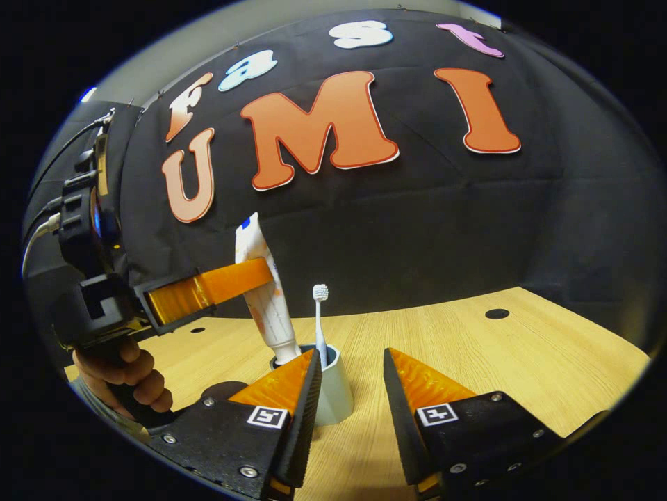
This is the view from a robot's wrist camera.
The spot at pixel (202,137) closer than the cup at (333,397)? No
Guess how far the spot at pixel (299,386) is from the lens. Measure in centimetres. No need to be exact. 10 cm, roughly.
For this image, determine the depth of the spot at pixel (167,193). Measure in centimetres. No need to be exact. The camera is 58 cm from the spot at pixel (167,193).
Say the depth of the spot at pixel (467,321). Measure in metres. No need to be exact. That's 0.32 m.
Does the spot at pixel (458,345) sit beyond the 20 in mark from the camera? No
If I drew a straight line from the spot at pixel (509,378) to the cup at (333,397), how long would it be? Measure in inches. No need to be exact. The distance is about 8 in.
